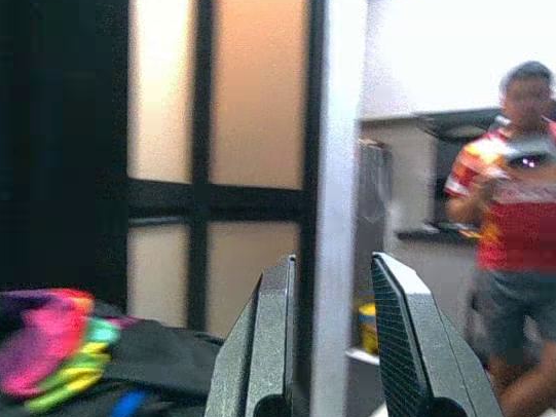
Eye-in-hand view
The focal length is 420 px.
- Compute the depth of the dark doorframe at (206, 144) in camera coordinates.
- The dark doorframe at (206, 144) sits about 36.0 inches away.
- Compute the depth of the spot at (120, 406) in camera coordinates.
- The spot at (120, 406) sits about 8.6 inches away.
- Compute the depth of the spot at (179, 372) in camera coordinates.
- The spot at (179, 372) sits about 9.7 inches away.
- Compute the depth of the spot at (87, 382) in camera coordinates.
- The spot at (87, 382) sits about 8.9 inches away.
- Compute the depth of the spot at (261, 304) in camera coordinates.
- The spot at (261, 304) sits about 3.3 inches away.
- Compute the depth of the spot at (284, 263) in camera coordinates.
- The spot at (284, 263) sits about 4.0 inches away.
